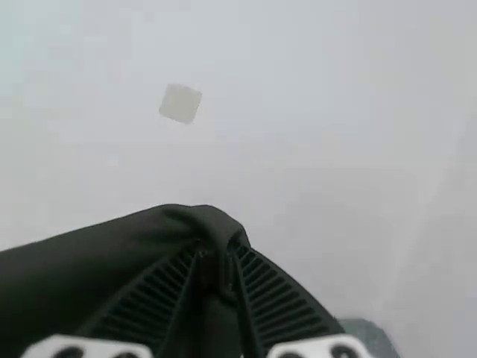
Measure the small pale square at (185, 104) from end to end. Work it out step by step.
True span: about 5.7 cm
Edges: (163, 97), (198, 109)
Span in the image = sqrt((198 - 163)^2 + (109 - 97)^2) = 37 px
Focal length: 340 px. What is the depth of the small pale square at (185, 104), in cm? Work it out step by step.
Distance from the camera = focal length * true span / span in the image = 340 * 5.7 / 37 = 52.4 cm
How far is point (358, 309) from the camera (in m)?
0.752
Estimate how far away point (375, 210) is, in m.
0.675
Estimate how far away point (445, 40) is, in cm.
57.4
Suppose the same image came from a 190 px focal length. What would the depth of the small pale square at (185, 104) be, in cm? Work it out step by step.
Distance from the camera = focal length * true span / span in the image = 190 * 5.7 / 37 = 29.3 cm
